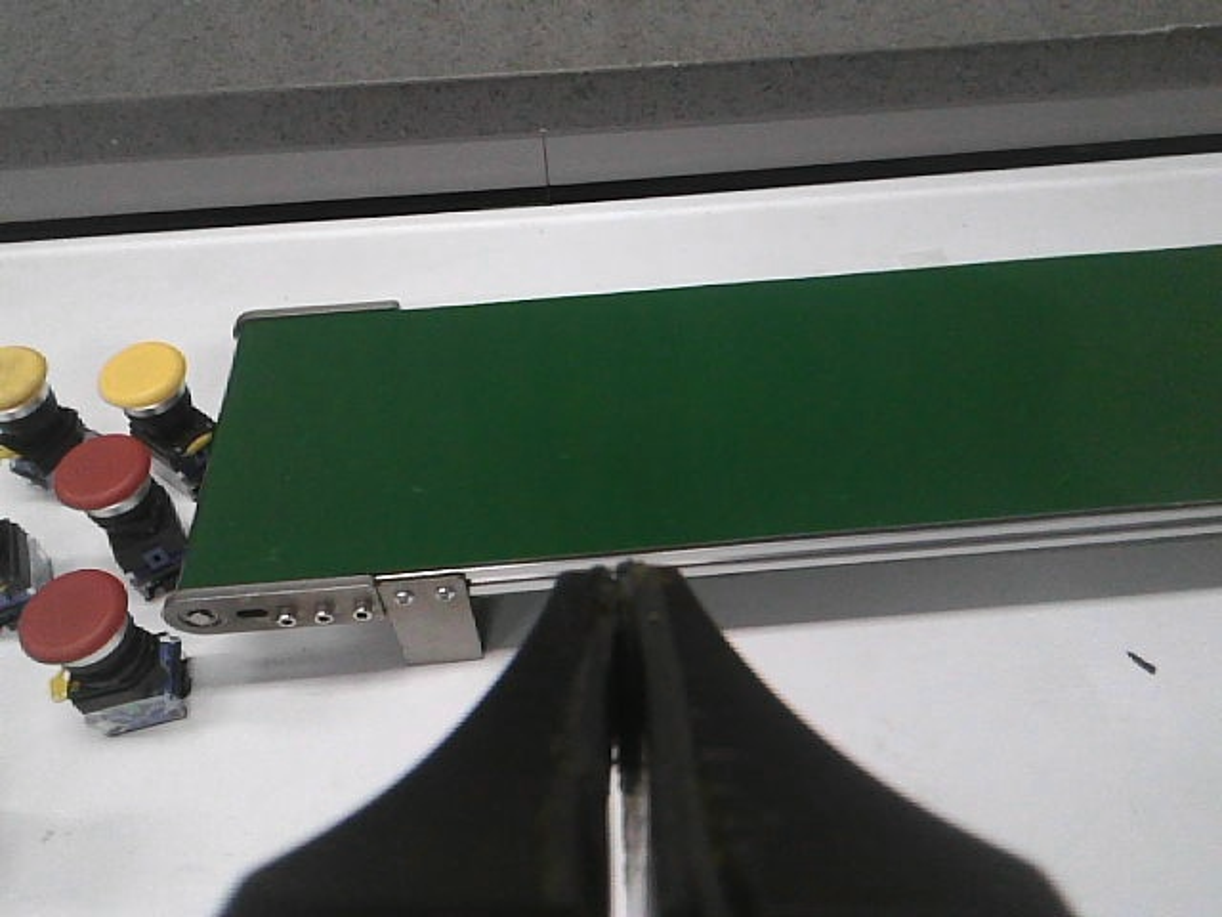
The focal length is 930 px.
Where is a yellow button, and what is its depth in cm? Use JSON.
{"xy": [142, 377], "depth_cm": 42.5}
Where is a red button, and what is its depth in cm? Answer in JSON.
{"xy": [73, 616], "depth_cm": 34.8}
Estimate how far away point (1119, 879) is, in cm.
35.0
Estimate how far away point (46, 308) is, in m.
0.563
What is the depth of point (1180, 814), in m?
0.365
